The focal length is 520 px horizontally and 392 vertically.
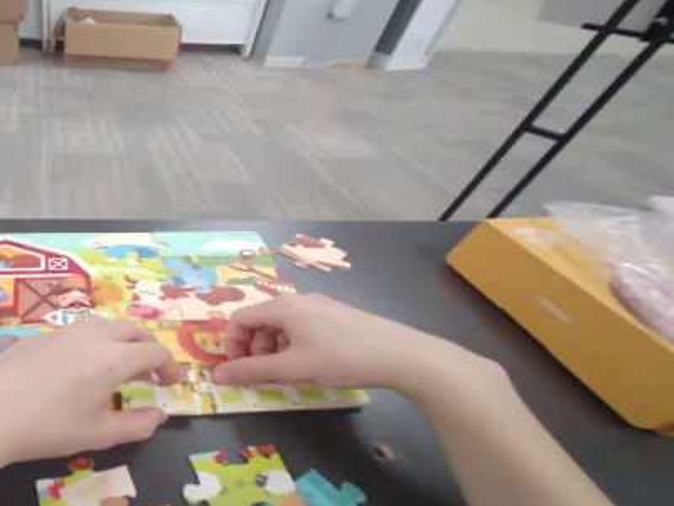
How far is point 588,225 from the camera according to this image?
54.6 cm

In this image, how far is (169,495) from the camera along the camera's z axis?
0.278 meters

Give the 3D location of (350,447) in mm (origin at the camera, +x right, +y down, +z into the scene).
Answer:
(4, 156, 358)

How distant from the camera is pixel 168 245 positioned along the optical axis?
45.7 centimetres

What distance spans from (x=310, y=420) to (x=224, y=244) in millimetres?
208

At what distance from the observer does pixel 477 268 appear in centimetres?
55.5

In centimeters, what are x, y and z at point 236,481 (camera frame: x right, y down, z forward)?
(-5.3, 16.8, 30.1)

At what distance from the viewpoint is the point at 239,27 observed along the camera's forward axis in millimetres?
2804

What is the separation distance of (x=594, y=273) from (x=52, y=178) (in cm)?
142.4

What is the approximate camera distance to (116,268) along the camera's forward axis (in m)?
0.407

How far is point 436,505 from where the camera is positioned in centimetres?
34.4

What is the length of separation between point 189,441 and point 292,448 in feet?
0.203

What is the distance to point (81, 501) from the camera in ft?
0.831

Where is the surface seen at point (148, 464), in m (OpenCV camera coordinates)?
(-0.101, 0.160, 0.288)

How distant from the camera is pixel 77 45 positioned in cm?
224.6
